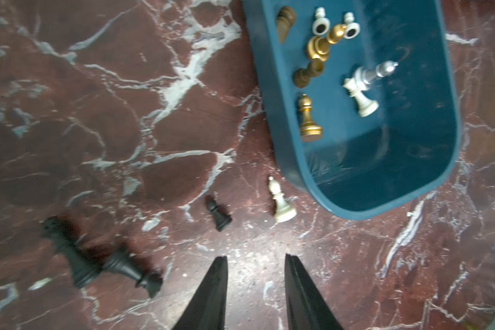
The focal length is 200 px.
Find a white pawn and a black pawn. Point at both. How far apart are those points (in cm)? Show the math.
White pawn: at (286, 212), depth ≈ 17.3 cm
Black pawn: at (119, 264), depth ≈ 13.5 cm
Difference across the image ≈ 12.2 cm
Depth difference = 17.3 − 13.5 = 3.8 cm
Straight-line distance = √(difference across the image² + depth difference²) = √(12.2² + 3.8²) = 12.8 cm
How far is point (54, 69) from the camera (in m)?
0.14
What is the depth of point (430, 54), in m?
0.19
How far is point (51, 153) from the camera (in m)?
0.14
